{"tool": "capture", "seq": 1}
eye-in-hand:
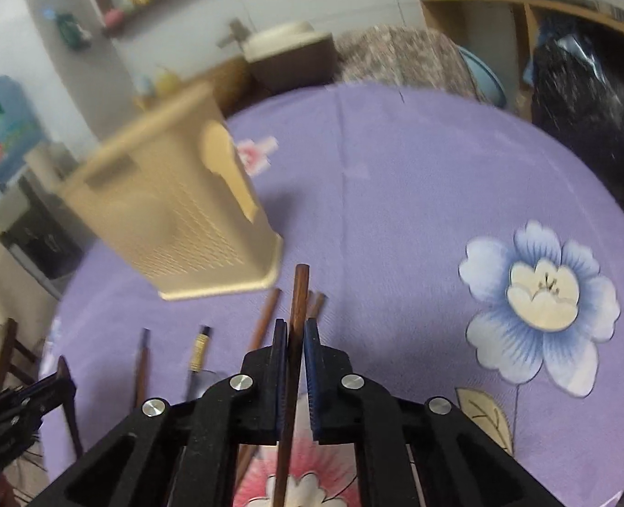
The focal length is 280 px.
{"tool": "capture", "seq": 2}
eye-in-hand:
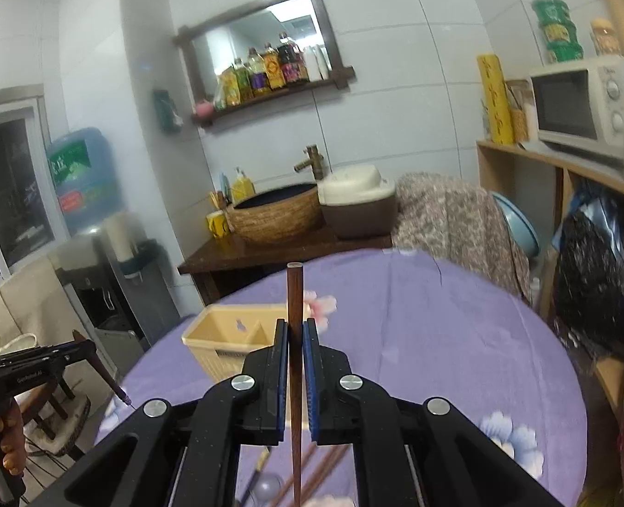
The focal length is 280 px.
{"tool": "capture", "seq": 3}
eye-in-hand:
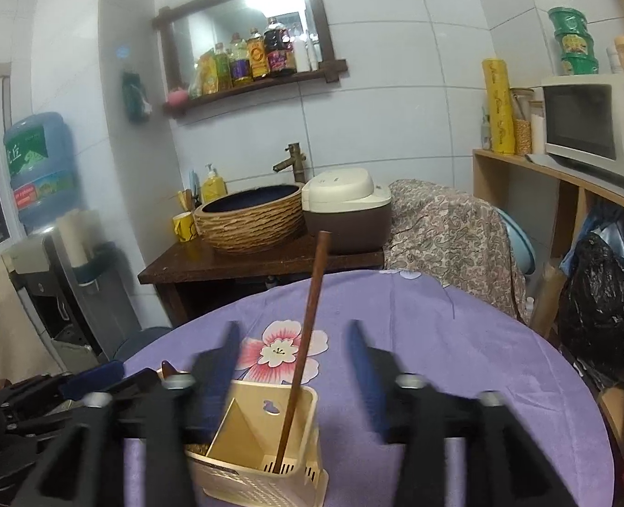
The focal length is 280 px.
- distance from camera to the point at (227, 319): 515mm
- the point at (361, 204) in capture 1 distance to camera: 262mm
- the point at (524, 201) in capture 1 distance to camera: 200mm
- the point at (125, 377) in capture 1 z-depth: 204mm
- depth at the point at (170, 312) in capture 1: 243mm
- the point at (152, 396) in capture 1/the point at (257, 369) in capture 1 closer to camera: the point at (257, 369) in capture 1
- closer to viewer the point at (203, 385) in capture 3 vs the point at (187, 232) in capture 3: the point at (203, 385) in capture 3
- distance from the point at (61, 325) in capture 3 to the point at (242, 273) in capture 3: 770mm
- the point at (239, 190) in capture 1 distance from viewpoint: 194mm
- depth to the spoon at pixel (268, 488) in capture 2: 238mm
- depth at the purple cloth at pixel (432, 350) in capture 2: 382mm
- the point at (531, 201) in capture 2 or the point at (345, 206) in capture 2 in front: the point at (345, 206) in capture 2
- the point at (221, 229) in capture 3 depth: 772mm
